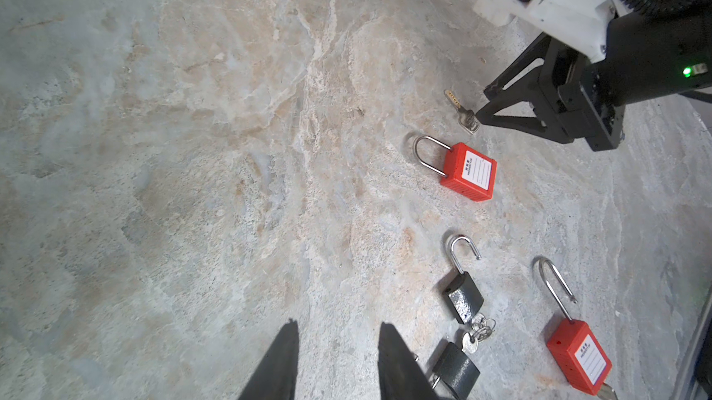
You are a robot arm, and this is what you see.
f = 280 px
Question: Before approaching the red padlock at x=577, y=352, how far must I move horizontally and vertically to be lined up? Tell me briefly.
Answer: The move is 8.9 inches to the right and 6.4 inches down.

Question: What is the remaining forward travel for the fingers to reach the red padlock at x=577, y=352? Tell me briefly.
Answer: Approximately 3.9 inches.

